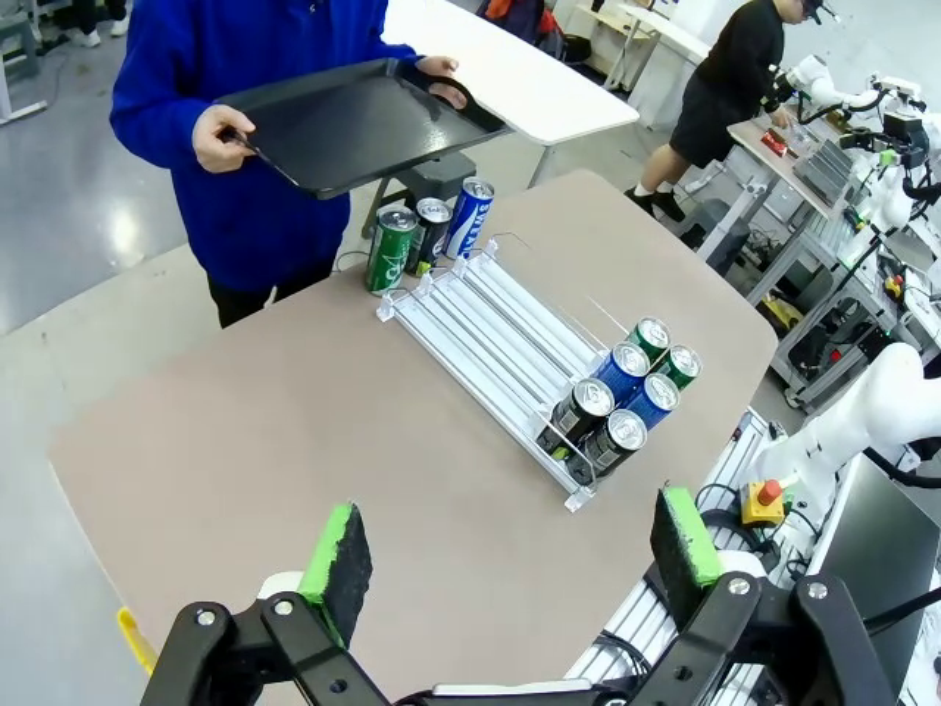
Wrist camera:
Prompt: With a horizontal ruler's zero at the left edge of the photo, which has the larger reading, the green can @ (397, 221) or the blue can @ (655, 397)?
Response: the blue can

Prompt: If this photo were mirrored top-to-bottom, would the blue can @ (655, 397) appear on the left or right of the green can @ (397, 221)?
Response: right

